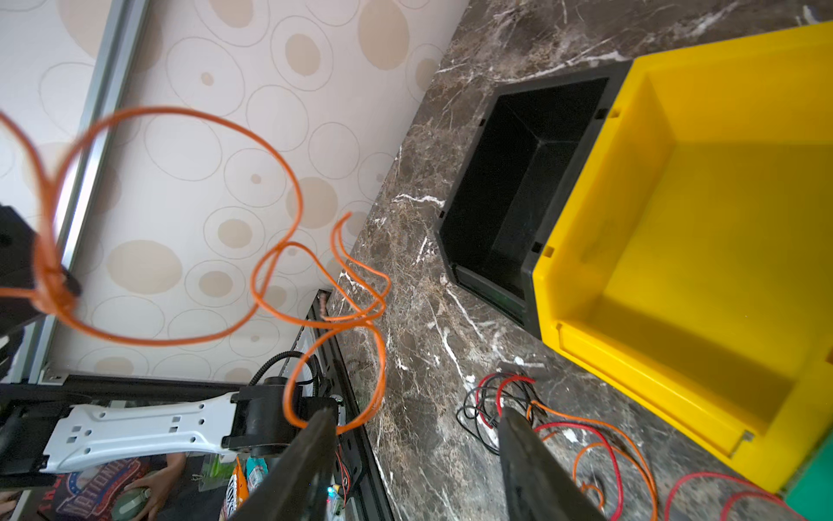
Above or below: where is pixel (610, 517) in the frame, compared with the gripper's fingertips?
below
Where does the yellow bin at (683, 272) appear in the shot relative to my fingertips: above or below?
above
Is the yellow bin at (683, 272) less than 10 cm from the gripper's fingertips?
nope
